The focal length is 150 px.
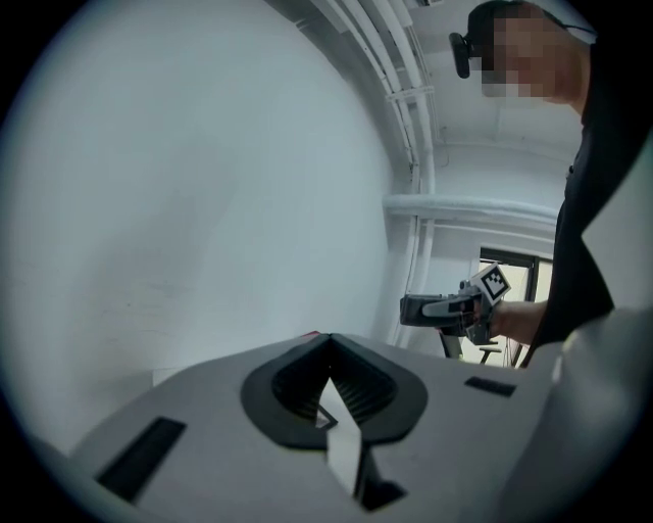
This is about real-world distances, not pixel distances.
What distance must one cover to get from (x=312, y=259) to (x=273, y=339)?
0.452m

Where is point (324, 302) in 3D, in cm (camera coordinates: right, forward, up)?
(-1.6, 97.0, -27.3)

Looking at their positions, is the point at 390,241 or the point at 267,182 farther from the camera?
the point at 390,241

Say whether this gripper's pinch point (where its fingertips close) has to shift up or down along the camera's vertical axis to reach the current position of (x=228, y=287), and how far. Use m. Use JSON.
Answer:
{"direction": "down", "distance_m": 0.043}

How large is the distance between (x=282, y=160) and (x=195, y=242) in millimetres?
469

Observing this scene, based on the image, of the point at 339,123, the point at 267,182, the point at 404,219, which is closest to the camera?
the point at 267,182

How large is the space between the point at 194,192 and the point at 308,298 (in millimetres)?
704

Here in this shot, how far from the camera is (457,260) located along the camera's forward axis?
4.936 ft

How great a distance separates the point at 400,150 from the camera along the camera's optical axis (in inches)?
74.12

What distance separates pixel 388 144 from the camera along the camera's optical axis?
1585 mm

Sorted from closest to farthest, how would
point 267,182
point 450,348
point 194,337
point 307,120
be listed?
point 194,337 → point 267,182 → point 307,120 → point 450,348

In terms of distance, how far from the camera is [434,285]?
1610 millimetres

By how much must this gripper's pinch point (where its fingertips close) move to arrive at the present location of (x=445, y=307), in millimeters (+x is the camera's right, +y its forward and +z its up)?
(223, 141, -39)

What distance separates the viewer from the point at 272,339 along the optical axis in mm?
669

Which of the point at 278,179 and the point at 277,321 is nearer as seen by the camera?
the point at 278,179

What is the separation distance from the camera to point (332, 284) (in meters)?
1.006

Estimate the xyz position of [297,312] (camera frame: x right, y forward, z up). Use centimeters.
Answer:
(-15.9, 78.2, -27.3)

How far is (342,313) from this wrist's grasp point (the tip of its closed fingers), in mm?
1126

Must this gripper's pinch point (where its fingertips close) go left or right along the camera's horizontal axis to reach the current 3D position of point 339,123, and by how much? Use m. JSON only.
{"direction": "right", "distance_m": 0.071}

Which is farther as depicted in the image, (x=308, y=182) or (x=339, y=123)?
(x=339, y=123)

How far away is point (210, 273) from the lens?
0.435 meters

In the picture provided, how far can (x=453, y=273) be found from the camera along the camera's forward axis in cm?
151.5

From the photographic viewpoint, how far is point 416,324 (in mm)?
281

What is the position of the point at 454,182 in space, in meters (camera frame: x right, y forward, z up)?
(1.517, 1.408, 0.936)

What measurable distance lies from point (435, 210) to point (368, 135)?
3.293ft

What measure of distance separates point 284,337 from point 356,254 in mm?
812

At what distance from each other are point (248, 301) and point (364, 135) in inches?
60.09
